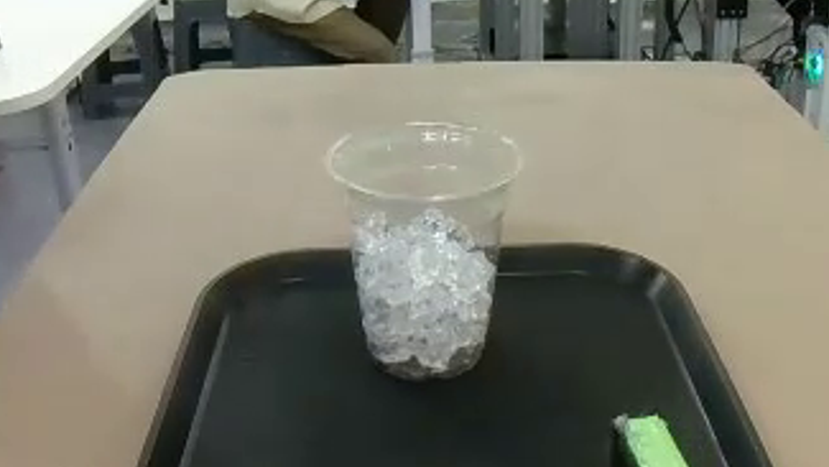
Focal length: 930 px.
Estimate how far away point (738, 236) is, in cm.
55.8
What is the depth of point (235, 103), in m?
0.831
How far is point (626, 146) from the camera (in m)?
0.696
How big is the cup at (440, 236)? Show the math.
True size ≈ 12.5 cm
Endpoints: (416, 124), (470, 368)
Apparent size = sqrt((470 - 416)^2 + (368 - 124)^2) = 250 px
